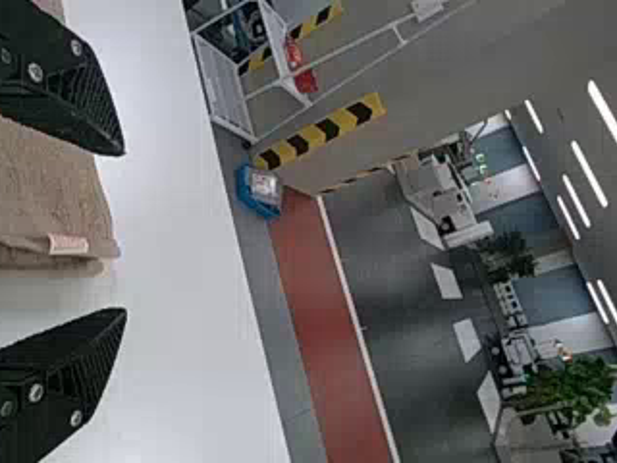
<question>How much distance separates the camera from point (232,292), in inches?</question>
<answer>About 18.9 inches.</answer>
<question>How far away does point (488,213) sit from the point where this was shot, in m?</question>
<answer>About 12.976 meters.</answer>
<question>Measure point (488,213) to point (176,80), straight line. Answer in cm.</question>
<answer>About 1363.7 centimeters.</answer>
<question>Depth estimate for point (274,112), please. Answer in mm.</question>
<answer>About 2391 millimeters.</answer>
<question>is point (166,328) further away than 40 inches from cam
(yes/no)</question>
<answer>No.</answer>
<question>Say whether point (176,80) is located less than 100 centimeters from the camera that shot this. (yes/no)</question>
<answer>Yes.</answer>
